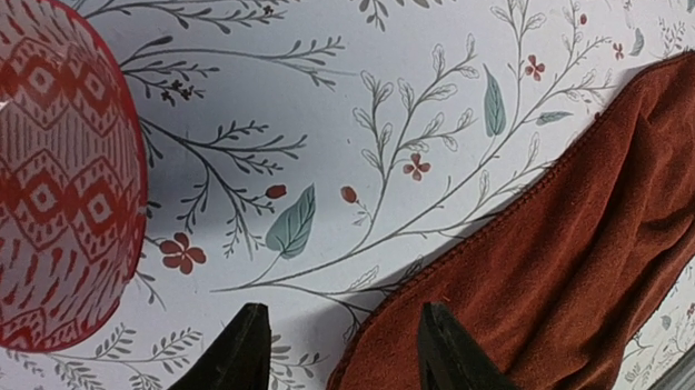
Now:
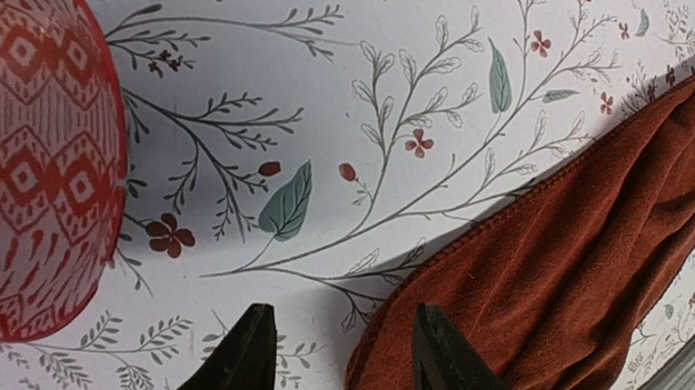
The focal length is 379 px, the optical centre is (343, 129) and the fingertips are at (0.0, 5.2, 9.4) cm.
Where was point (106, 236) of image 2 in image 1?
[127, 256]
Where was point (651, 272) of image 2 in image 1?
[644, 287]
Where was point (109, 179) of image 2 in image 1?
[127, 202]
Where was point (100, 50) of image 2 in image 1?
[117, 82]
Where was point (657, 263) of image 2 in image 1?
[650, 278]
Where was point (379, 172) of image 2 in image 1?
[379, 194]
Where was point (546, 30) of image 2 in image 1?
[540, 54]
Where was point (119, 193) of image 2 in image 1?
[140, 219]
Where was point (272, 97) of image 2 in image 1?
[278, 124]
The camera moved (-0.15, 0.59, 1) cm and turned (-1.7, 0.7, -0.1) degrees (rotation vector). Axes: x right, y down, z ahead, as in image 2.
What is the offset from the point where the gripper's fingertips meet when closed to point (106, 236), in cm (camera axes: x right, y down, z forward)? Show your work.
In image 1: (127, 256)
Lens distortion: too large to triangulate
Depth ≈ 8.0 cm
Right of the camera ≈ -5.9 cm
Down from the camera ≈ 2.7 cm
Offset = (right, down, depth) - fingertips = (-5.9, 2.7, 8.0) - (0.0, 5.2, 9.4) = (-5.9, -2.5, -1.4) cm
Between the fingers? no
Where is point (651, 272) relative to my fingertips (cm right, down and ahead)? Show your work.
In image 1: (644, 287)
Lens distortion: large, but it has little effect on this depth
With the camera's turn undone = (644, 287) rotated by (1.7, -0.7, 0.1) degrees = (633, 273)
Disparity in x = 633 - 651 = -18 px
Pixels from centre = 633 - 343 = 290 px
Depth = (focal length × move right - pixels from centre × move ahead) / disparity = (379 × (-0.15) - 290 × 1) / (-18) = (-56.85 - 290) / (-18) = -346.85 / (-18) = 19.3 cm
Right of the camera ≈ 21.7 cm
Down from the camera ≈ 10.1 cm
Offset = (right, down, depth) - fingertips = (21.7, 10.1, 19.3) - (0.0, 5.2, 9.4) = (21.7, 4.9, 9.9) cm
Between the fingers? no
